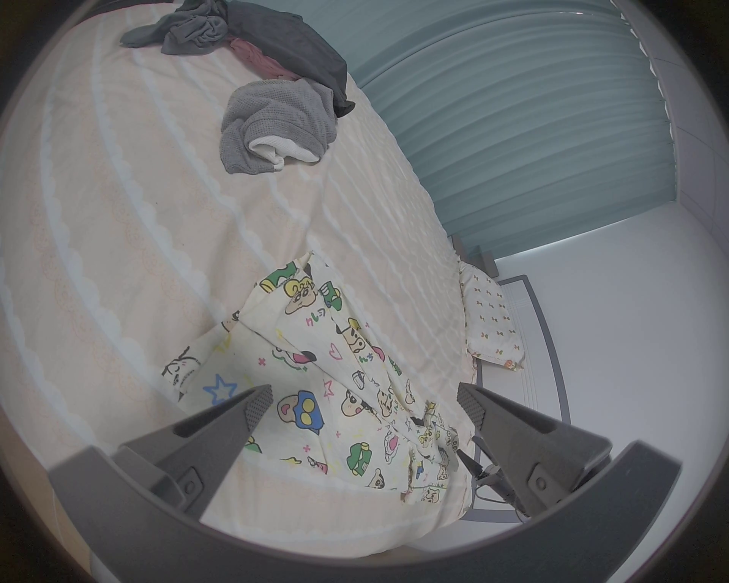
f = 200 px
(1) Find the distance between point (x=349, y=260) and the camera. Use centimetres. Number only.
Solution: 30.8
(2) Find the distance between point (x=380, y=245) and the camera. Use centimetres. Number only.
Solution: 40.8
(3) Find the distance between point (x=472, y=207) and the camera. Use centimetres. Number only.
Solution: 133.9
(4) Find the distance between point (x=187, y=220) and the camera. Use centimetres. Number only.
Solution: 13.9
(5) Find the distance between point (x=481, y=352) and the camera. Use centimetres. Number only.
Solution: 83.8
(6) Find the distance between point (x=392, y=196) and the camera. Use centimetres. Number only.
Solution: 56.8
